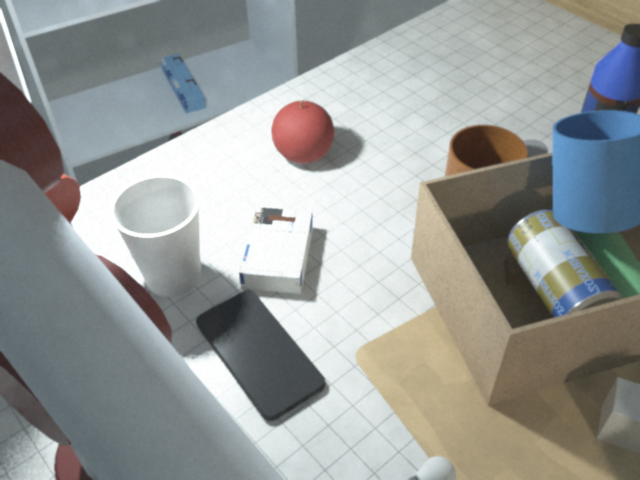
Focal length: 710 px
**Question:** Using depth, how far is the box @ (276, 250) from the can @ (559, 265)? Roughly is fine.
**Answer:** 301 mm.

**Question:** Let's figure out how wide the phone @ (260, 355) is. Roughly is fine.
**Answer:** 72 mm.

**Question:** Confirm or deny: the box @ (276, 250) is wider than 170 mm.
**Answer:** No.

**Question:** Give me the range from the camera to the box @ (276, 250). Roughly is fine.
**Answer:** 794 mm.

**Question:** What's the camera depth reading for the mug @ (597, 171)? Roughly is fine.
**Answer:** 660 mm.

